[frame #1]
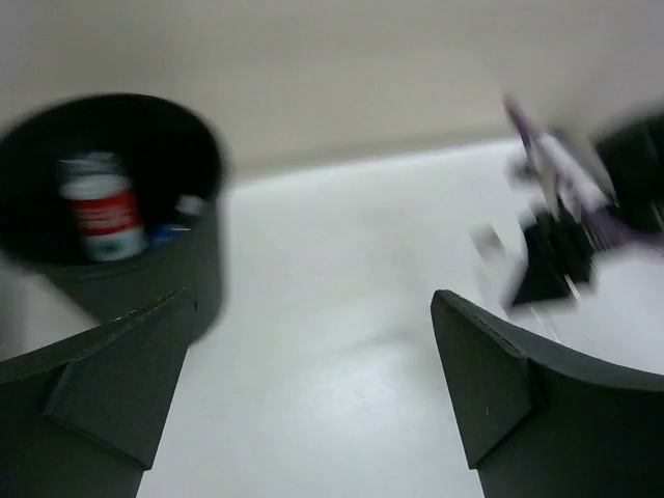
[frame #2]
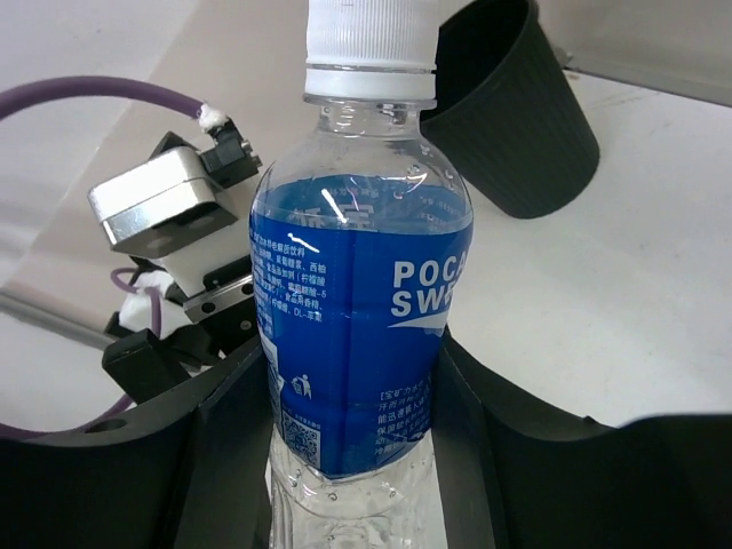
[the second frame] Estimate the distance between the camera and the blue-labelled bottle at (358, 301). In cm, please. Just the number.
9.8

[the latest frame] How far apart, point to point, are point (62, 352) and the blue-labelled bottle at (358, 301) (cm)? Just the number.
99.7

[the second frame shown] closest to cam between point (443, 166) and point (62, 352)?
point (443, 166)

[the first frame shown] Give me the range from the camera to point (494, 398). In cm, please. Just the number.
9.7

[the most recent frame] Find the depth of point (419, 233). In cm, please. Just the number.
9.5

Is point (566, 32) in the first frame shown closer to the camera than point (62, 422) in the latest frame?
yes

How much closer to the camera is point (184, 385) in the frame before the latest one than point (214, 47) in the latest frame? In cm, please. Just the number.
19.9

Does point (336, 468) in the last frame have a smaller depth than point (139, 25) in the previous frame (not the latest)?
yes

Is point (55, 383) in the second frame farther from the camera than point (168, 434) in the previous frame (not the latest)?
yes

